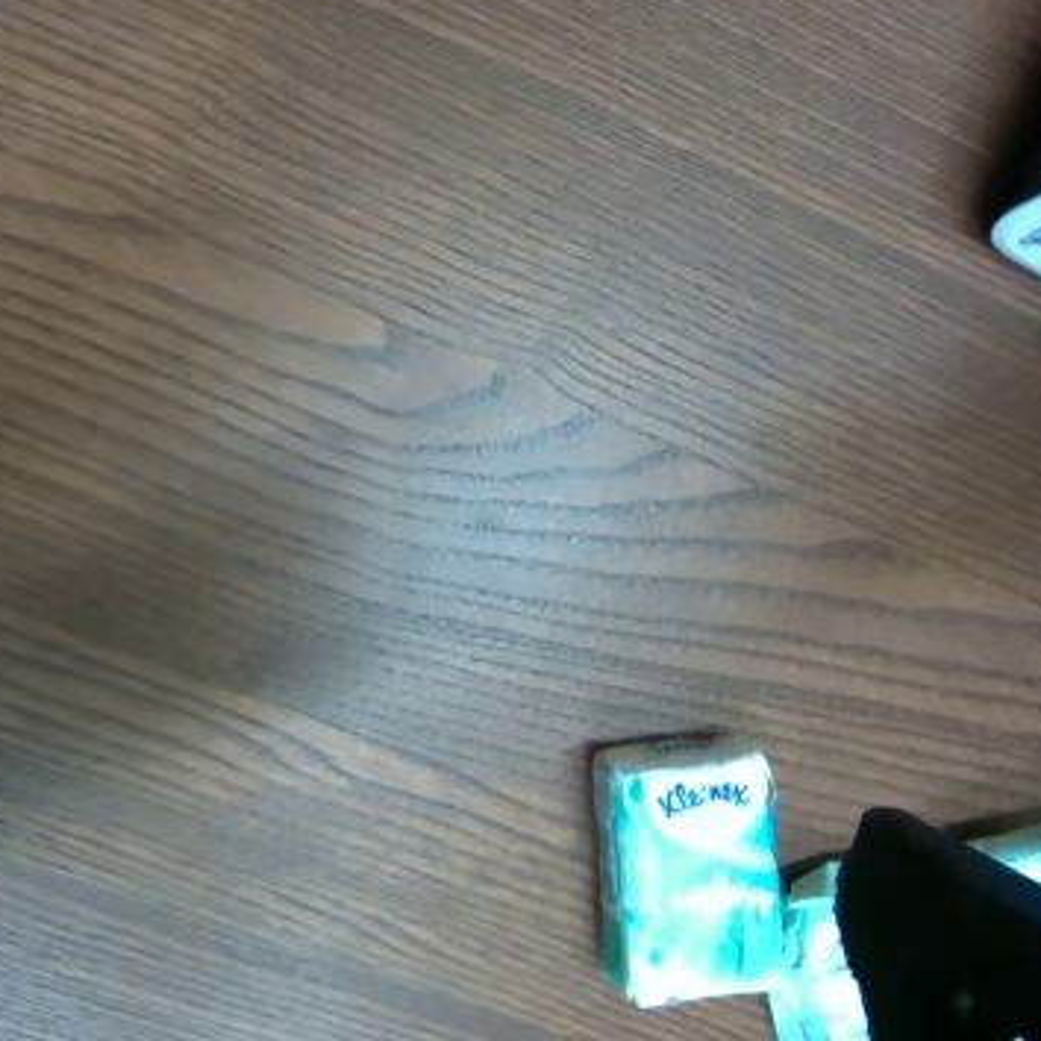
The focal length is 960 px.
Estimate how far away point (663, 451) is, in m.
0.307
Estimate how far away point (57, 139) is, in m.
0.277
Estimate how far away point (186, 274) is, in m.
0.284
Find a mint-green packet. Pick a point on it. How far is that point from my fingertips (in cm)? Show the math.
Where the fingertips would meet: pixel (375, 853), depth: about 9.5 cm
Mint-green packet: pixel (683, 789), depth: about 28.5 cm
Forward = object depth - fingertip depth = 28.5 - 9.5 = 19.0 cm
Right of the fingertips: about 9.1 cm
Down from the fingertips: about 4.8 cm
Total distance = sqrt(forward^2 + right^2 + down^2) = sqrt(19.0^2 + 9.1^2 + 4.8^2) = 21.6 cm
